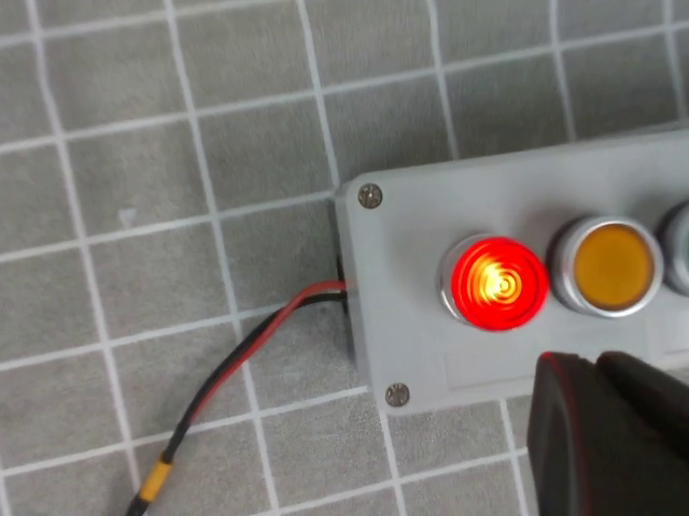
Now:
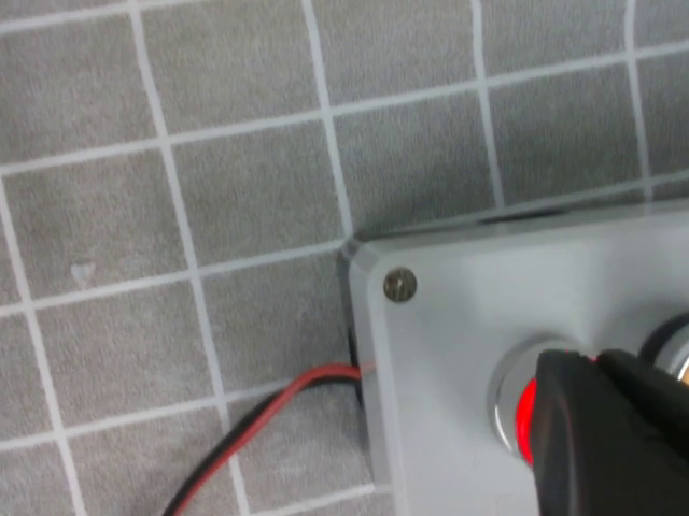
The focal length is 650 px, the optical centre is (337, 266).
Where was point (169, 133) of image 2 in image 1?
[196, 108]
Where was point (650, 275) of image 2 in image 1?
[550, 189]
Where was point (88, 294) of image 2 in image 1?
[130, 232]
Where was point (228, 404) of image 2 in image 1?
[241, 321]
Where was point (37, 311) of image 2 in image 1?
[89, 246]
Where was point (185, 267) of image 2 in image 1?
[207, 211]
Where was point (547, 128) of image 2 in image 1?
[491, 104]
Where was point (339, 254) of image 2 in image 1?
[329, 200]
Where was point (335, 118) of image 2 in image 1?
[325, 96]
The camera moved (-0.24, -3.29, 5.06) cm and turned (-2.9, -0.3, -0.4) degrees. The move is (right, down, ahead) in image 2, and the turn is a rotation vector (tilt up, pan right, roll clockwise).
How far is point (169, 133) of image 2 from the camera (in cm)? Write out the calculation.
Match in image 1: (196, 108)
Lens distortion: small
With the camera's turn undone = (196, 108) rotated by (2.9, 0.3, 0.4) degrees = (199, 72)
Parallax in y = 72 - 133 = -61 px
Pixels from centre = 72 - 266 = -194 px
Depth = (focal length · move down - pixels from centre · move ahead) / parallax = (650 · (-3.29) - (-194) · 5.06) / (-61) = (-2138.5 - (-981.64)) / (-61) = -1156.86 / (-61) = 19.0 cm
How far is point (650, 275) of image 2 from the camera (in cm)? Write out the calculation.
Match in image 1: (550, 189)
Lens distortion: small
With the camera's turn undone = (550, 189) rotated by (2.9, 0.3, 0.4) degrees = (556, 157)
Parallax in y = 157 - 275 = -118 px
Pixels from centre = 157 - 266 = -109 px
Depth = (focal length · move down - pixels from centre · move ahead) / parallax = (650 · (-3.29) - (-109) · 5.06) / (-118) = (-2138.5 - (-551.54)) / (-118) = -1586.96 / (-118) = 13.4 cm
